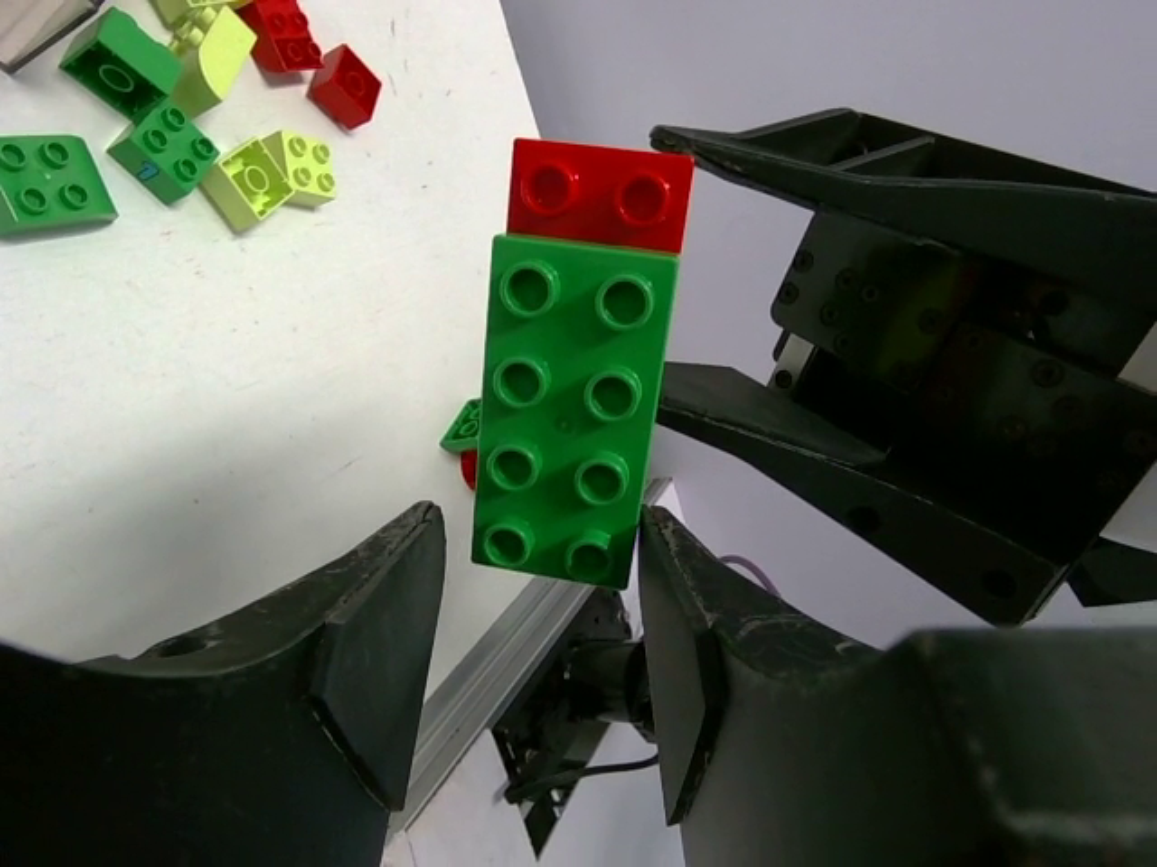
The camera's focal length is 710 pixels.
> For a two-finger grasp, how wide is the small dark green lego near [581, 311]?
Around 1.2 inches
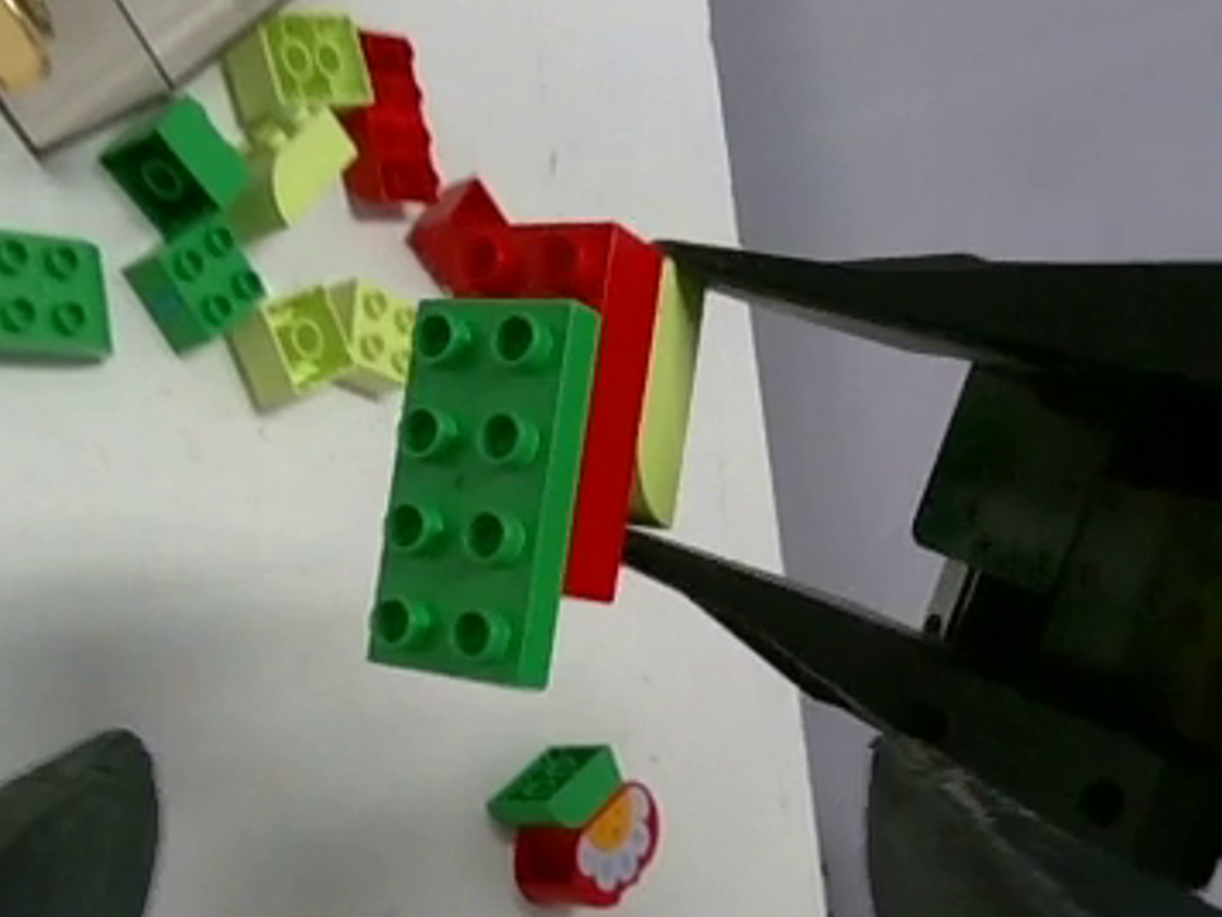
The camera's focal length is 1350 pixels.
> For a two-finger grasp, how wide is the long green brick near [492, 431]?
Around 1.2 inches
